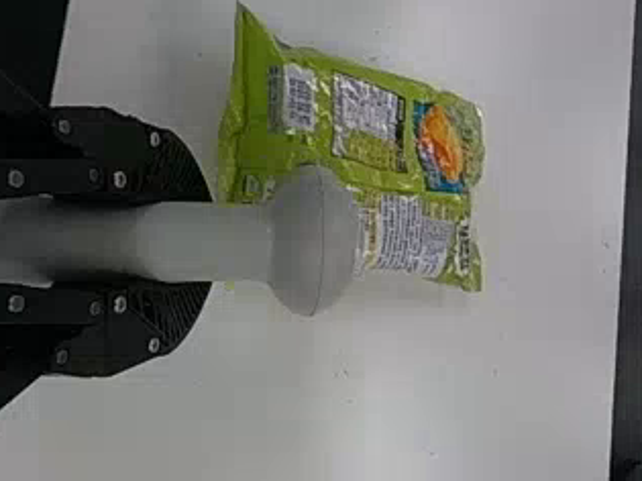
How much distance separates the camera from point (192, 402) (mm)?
Depth: 293 millimeters.
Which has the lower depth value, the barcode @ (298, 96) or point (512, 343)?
The barcode @ (298, 96) is nearer the lens.
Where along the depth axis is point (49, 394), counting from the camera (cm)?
Close to 25.8 centimeters.
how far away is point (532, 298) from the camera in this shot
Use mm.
About 446 millimeters.
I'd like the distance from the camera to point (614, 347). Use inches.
Depth: 20.1 inches.
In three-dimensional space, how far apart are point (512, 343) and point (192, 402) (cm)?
Just about 30.7 centimeters.
